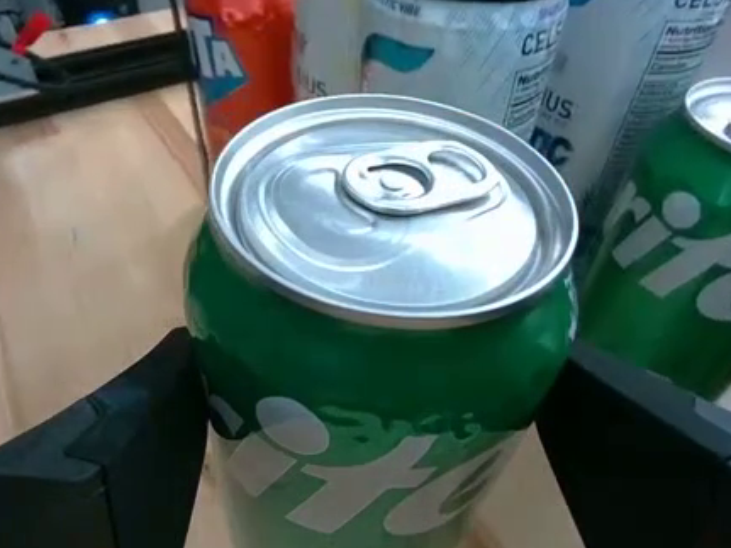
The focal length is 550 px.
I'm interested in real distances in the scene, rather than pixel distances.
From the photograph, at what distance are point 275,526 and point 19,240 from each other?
0.34 metres

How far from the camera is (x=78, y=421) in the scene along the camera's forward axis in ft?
0.22

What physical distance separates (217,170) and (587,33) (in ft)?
0.51

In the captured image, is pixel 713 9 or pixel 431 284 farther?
pixel 713 9

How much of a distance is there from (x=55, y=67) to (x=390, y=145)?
0.49 m

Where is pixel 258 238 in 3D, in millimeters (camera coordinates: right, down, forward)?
(-15, -5, 76)

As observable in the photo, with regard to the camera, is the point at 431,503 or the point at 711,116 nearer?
the point at 431,503

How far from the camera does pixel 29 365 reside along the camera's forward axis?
286 millimetres

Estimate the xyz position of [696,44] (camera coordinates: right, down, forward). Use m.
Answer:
(0.108, -0.075, 0.184)

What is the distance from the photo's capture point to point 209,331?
0.08 m

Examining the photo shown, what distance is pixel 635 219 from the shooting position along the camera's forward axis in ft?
0.58

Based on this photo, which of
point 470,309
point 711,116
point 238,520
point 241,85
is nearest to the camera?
point 470,309

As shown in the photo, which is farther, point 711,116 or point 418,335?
point 711,116

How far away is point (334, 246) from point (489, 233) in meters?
0.02

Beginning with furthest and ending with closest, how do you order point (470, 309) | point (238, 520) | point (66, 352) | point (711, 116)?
1. point (66, 352)
2. point (711, 116)
3. point (238, 520)
4. point (470, 309)

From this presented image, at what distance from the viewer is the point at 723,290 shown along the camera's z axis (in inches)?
6.56

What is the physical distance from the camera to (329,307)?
0.07 meters

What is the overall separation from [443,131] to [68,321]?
0.29 meters

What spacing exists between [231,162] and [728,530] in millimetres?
80

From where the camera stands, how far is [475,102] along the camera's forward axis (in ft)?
0.48

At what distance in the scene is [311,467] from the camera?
8.2cm

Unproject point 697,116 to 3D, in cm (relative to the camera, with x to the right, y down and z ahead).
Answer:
(9.7, -4.6, 16.5)

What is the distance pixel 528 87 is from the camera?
150mm
